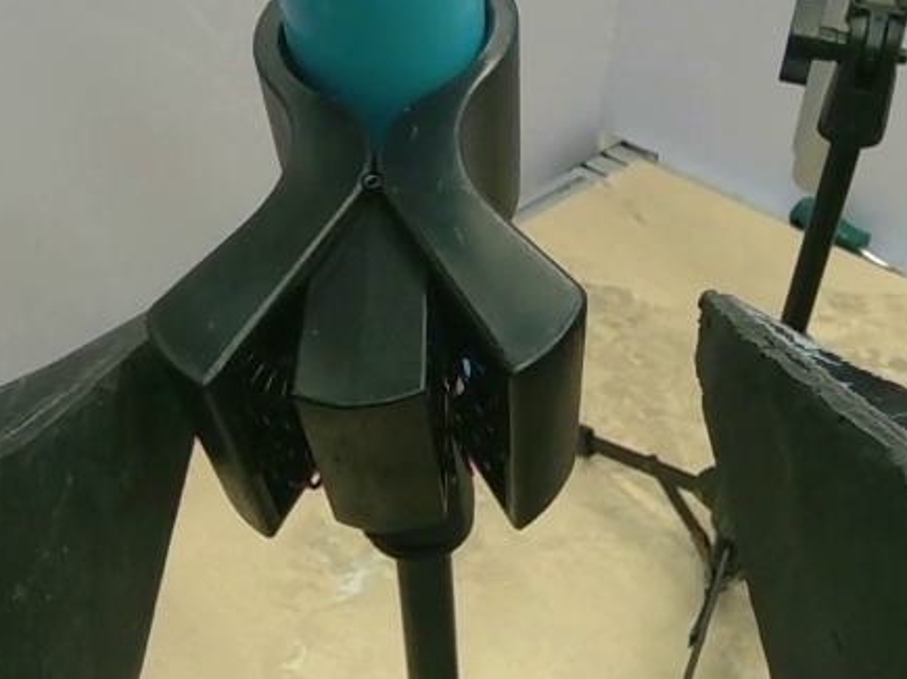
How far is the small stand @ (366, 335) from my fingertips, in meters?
0.043
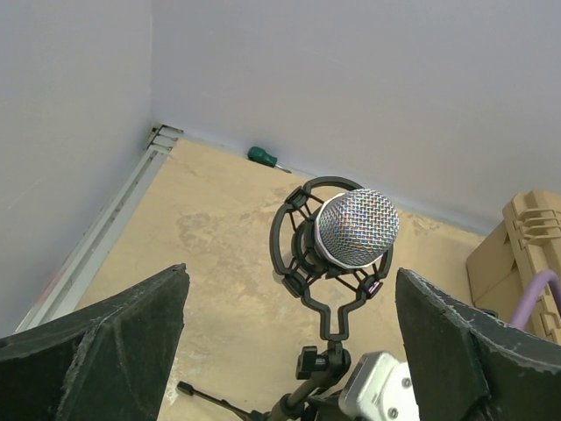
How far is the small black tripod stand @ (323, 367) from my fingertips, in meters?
0.126
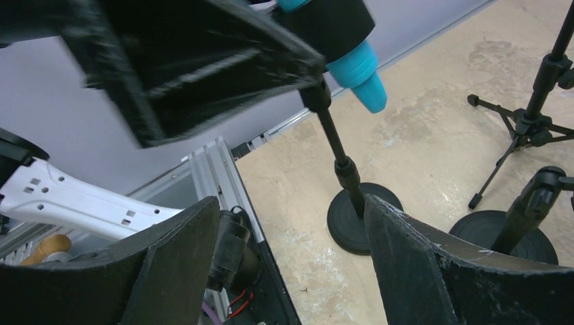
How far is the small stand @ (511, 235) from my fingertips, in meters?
0.256
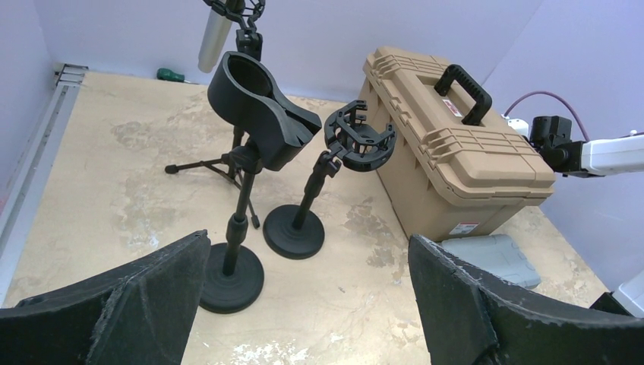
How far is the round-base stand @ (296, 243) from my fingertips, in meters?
0.413
